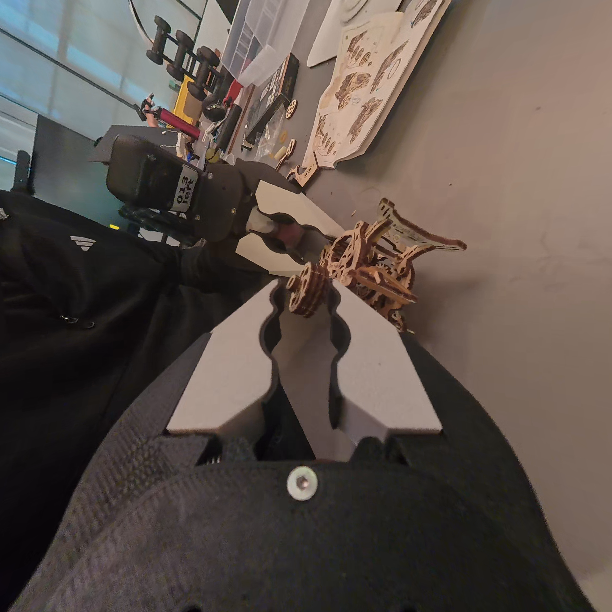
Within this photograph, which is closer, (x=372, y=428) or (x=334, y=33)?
(x=372, y=428)

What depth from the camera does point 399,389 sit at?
73mm

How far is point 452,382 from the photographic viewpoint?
0.07m

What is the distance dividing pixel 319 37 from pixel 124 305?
0.53 m

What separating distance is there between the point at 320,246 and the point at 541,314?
0.21 metres

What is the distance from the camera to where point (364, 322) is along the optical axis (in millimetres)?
99

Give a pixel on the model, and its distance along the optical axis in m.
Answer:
(371, 265), 0.161 m

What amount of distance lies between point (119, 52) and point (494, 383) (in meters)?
5.71

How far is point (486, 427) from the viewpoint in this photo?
64 millimetres

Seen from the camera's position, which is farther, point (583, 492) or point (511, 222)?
point (511, 222)

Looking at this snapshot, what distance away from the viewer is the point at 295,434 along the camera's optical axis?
269 mm

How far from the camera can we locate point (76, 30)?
132.35 inches

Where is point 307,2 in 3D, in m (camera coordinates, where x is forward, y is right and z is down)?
(0.533, 0.003, -0.629)

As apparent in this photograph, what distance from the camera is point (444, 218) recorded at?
0.19 meters

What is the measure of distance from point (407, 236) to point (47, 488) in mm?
313

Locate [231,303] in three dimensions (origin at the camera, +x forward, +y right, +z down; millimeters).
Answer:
(393, -113, -3)

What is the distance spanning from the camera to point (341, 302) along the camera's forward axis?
0.11 metres

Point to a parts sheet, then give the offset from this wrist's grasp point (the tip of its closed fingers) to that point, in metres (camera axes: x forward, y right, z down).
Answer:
(364, 83), offset (0.140, 0.066, -0.239)

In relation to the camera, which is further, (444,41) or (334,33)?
(334,33)
